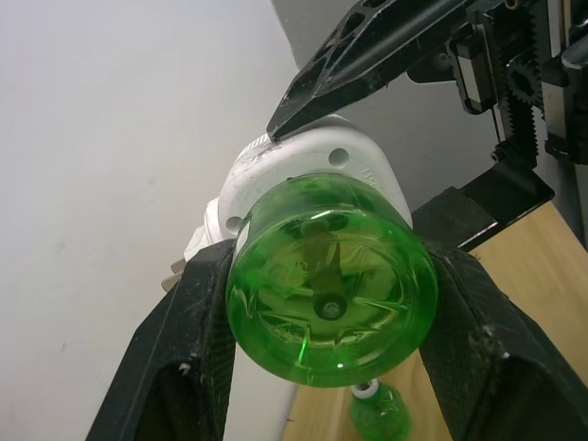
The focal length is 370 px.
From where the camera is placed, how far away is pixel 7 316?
187mm

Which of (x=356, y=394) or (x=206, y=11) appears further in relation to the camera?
(x=206, y=11)

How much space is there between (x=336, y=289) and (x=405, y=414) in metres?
0.273

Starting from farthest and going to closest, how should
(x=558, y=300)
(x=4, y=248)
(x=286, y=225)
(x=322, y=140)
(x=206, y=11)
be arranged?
(x=206, y=11)
(x=558, y=300)
(x=4, y=248)
(x=322, y=140)
(x=286, y=225)

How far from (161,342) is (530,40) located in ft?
0.390

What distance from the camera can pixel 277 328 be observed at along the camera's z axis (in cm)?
7.7

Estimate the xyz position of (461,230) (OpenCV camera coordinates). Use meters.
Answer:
(0.059, 0.004, 0.132)

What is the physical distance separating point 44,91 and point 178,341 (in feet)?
0.814

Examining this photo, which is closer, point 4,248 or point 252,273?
point 252,273

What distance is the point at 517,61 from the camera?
107mm

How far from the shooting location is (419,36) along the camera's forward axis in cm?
9.7

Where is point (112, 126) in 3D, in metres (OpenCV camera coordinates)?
(-0.136, -0.070, 0.278)

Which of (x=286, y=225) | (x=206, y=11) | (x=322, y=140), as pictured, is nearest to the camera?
(x=286, y=225)

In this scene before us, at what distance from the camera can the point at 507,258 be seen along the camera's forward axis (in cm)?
40.7

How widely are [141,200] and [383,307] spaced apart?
25.0 centimetres

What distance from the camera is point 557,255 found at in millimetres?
381

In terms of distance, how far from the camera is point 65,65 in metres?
0.256

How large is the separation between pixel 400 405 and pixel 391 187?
258mm

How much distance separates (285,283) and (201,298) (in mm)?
17

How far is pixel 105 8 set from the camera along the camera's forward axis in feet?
0.999

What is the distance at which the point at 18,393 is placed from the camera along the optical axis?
18.3 cm

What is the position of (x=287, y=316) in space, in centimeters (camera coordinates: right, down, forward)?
(-0.1, 2.0, 7.7)

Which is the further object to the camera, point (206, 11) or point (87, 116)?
point (206, 11)
